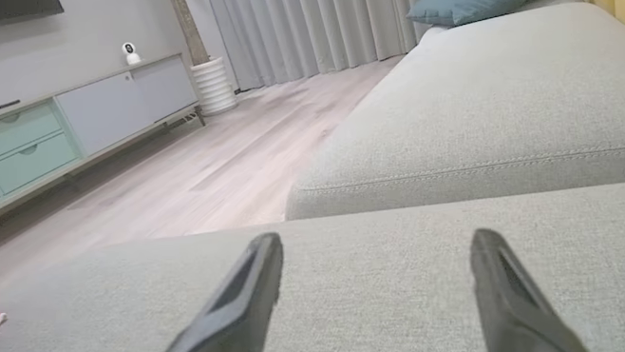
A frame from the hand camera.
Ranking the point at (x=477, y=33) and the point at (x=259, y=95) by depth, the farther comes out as the point at (x=259, y=95).
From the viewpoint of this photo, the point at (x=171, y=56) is 3.16 m away.
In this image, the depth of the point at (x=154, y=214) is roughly 1.86 m.
